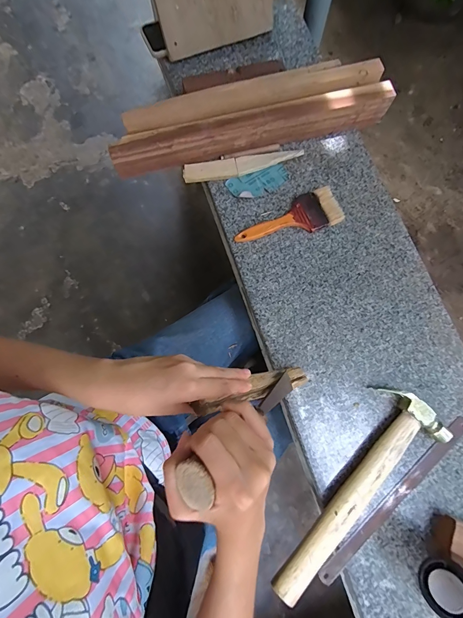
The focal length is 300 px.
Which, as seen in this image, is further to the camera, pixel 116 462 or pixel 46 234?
pixel 46 234

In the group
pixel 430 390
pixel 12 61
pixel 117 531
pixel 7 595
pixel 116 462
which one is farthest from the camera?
pixel 12 61

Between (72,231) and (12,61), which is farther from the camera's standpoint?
(12,61)

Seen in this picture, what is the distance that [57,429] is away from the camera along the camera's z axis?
26.7 centimetres

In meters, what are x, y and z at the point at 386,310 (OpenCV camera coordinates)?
(0.252, 0.003, 0.482)

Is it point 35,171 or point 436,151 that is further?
point 436,151

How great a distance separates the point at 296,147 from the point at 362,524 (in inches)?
24.10

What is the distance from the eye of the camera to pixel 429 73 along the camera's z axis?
5.777 ft

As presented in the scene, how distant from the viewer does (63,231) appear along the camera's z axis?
1140 millimetres

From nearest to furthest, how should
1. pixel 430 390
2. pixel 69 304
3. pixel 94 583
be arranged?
pixel 94 583 < pixel 430 390 < pixel 69 304

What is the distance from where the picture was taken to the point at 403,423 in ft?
1.387

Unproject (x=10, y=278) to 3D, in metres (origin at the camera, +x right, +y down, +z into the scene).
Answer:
(-0.794, -0.108, 1.066)

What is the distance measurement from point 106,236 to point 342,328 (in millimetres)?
995

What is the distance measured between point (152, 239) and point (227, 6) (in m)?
0.715

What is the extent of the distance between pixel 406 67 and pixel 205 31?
1962 millimetres

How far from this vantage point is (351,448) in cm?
43.9

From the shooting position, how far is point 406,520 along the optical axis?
41.7cm

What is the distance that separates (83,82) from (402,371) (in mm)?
1614

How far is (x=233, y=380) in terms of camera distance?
0.329 m

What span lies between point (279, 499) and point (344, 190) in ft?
3.049

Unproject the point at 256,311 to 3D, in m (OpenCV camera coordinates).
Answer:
(0.040, 0.005, 0.477)

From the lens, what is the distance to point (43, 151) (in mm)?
1206

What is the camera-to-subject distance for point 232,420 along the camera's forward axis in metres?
0.256
